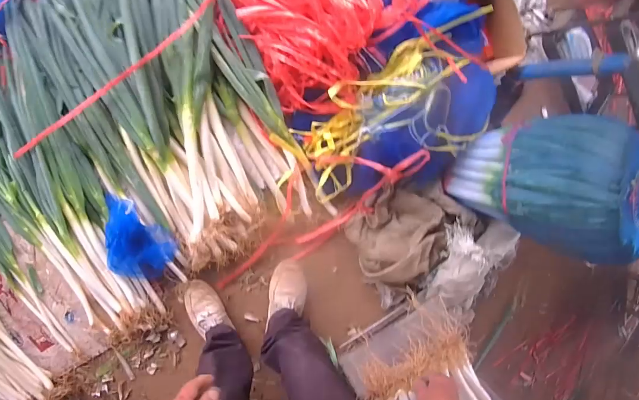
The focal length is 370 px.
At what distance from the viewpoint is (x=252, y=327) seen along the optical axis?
1.002 meters

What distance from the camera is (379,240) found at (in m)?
0.981

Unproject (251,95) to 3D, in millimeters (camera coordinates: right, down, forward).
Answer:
(-150, -233, 787)

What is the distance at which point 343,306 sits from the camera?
1070mm

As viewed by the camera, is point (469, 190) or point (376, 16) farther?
point (469, 190)

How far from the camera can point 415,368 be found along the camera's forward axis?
72.1 cm

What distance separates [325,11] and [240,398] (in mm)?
881

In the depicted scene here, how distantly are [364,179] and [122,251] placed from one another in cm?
64.7

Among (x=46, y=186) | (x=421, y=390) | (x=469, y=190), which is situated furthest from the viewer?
(x=469, y=190)

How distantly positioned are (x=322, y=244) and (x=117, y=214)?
535mm

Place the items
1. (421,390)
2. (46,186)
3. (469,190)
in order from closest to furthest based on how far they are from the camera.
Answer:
(421,390) < (46,186) < (469,190)

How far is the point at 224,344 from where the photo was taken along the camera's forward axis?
2.746 ft

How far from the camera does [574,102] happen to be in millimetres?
1024

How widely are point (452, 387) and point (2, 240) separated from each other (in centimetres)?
115.2

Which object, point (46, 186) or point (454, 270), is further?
point (454, 270)

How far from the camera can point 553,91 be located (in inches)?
39.07

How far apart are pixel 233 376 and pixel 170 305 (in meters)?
0.317

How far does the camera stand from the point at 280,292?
94.0 centimetres

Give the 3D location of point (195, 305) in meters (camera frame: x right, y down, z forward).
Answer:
(-0.325, 0.281, 0.900)

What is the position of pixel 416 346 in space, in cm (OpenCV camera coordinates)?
(21.4, 31.9, 73.8)

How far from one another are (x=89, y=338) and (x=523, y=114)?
149.0 centimetres

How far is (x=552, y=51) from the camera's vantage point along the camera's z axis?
0.958 m
